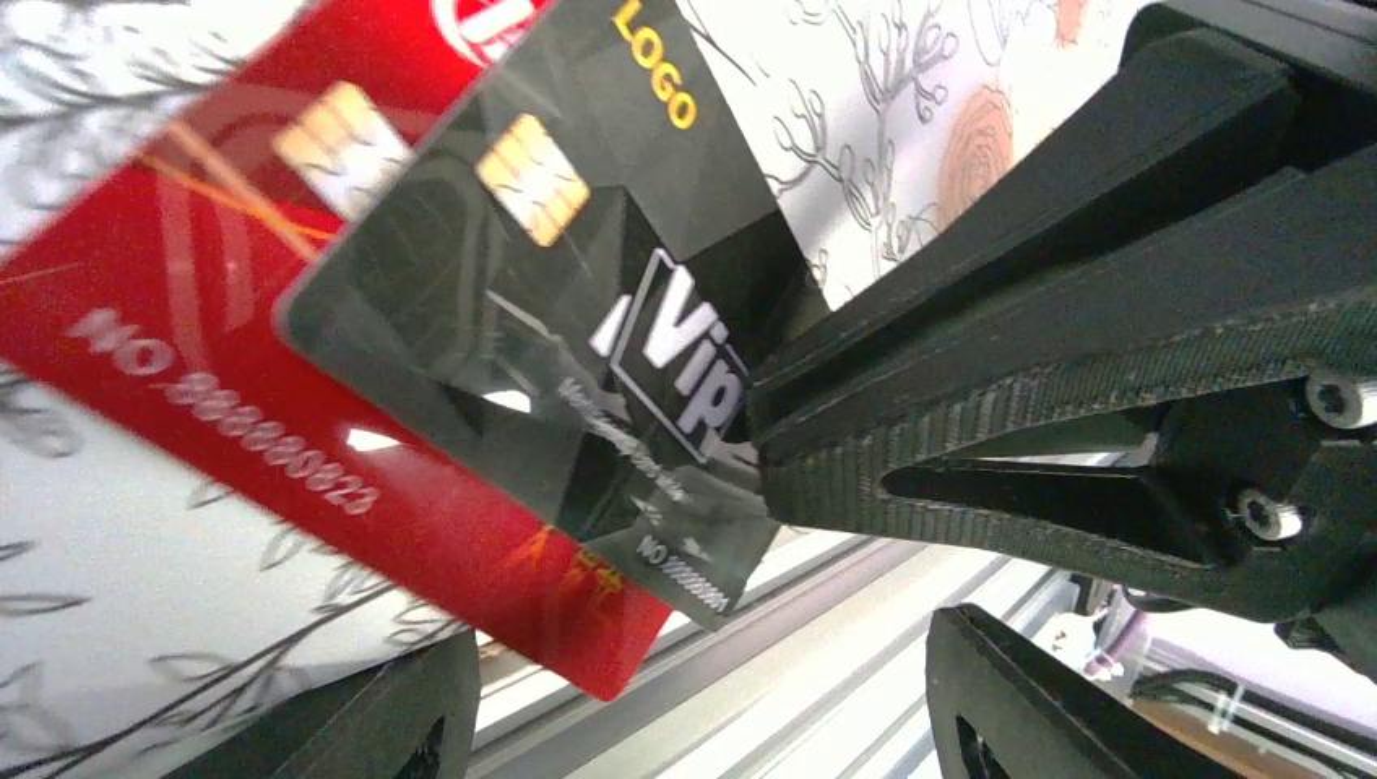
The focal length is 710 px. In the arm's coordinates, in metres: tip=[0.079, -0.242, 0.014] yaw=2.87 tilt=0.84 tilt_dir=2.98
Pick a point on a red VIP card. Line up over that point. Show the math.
Red VIP card: at (140, 291)
Spot straight below the gripper: (650, 607)
Offset right in the image ≈ -0.048 m
Offset up in the image ≈ 0.055 m
Image right, in the arm's axes = (cos(yaw), sin(yaw)) = (cos(2.87), sin(2.87)) = (-0.963, 0.268)
Image up, in the arm's axes = (-sin(yaw), cos(yaw)) = (-0.268, -0.963)
Move = offset right * image right + offset up * image up = -0.048 * (-0.963, 0.268) + 0.055 * (-0.268, -0.963) = (0.031, -0.066) m
Goal = tip + move = (0.079, -0.242) + (0.031, -0.066) = (0.110, -0.308) m
Distance to move = sqrt(0.031^2 + (-0.066)^2) = 0.073 m
Already lined up (within 0.02 m)? 0.073 >= 0.02, so no
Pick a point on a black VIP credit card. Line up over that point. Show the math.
Black VIP credit card: at (548, 304)
Spot straight below the gripper: (650, 607)
Offset right in the image ≈ -0.012 m
Offset up in the image ≈ 0.048 m
Image right, in the arm's axes = (cos(yaw), sin(yaw)) = (cos(2.87), sin(2.87)) = (-0.963, 0.268)
Image up, in the arm's axes = (-sin(yaw), cos(yaw)) = (-0.268, -0.963)
Move = offset right * image right + offset up * image up = -0.012 * (-0.963, 0.268) + 0.048 * (-0.268, -0.963) = (-0.001, -0.049) m
Goal = tip + move = (0.079, -0.242) + (-0.001, -0.049) = (0.078, -0.291) m
Distance to move = sqrt((-0.001)^2 + (-0.049)^2) = 0.049 m
Already lined up (within 0.02 m)? 0.049 >= 0.02, so no
